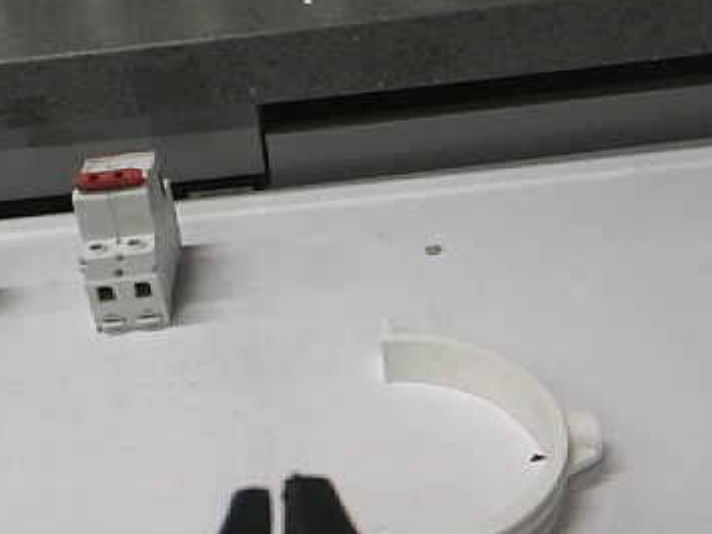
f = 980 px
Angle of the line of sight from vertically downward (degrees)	60°
